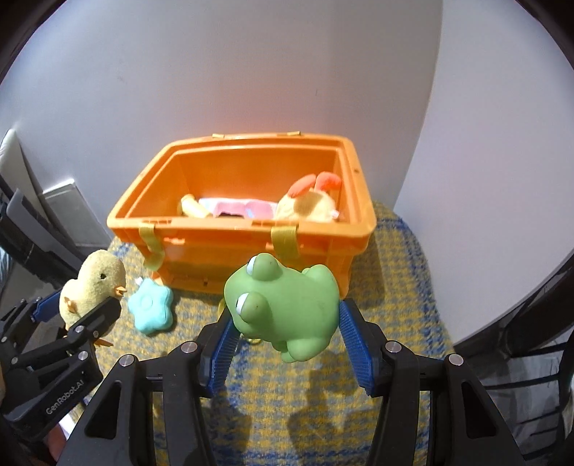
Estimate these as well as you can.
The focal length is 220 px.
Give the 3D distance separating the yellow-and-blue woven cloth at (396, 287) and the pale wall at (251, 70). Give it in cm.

40.1

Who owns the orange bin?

I can't tell who owns the orange bin from the photo.

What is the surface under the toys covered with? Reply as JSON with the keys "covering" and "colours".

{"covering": "woven cloth", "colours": ["yellow", "blue"]}

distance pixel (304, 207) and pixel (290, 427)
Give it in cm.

25.3

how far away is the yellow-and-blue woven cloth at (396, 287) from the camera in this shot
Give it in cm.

28.6

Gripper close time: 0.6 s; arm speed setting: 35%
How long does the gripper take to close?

The gripper takes 0.6 s to close.

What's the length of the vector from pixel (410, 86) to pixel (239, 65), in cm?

28.2

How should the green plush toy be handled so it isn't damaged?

Hold it gently around its soft body and avoid pulling on its limbs or eyes.

